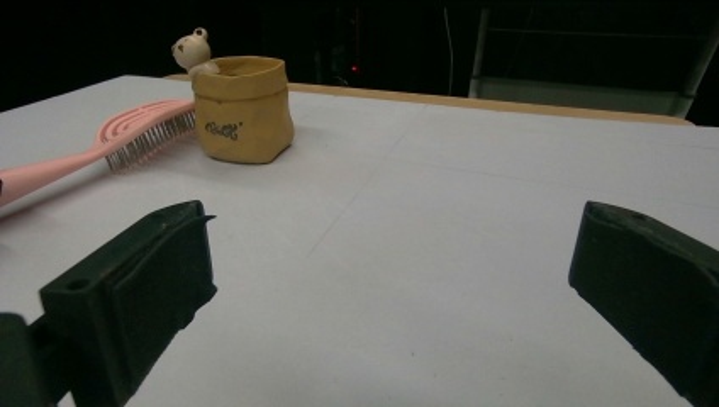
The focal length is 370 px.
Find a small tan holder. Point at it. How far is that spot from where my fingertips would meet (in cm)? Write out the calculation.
Where the fingertips would meet: pixel (387, 224), depth: about 11.2 cm
Small tan holder: pixel (243, 121), depth: about 29.6 cm
Ahead = object depth - fingertip depth = 29.6 - 11.2 = 18.4 cm
Right of the fingertips: about -10.2 cm
Down from the fingertips: about -7.3 cm
Total distance = sqrt(ahead^2 + right^2 + down^2) = sqrt(18.4^2 + (-10.2)^2 + (-7.3)^2) = 22.3 cm
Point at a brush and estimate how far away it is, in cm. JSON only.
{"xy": [133, 134], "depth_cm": 31.6}
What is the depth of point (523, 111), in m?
0.458
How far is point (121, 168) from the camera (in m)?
0.323
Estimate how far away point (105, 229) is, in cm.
24.8
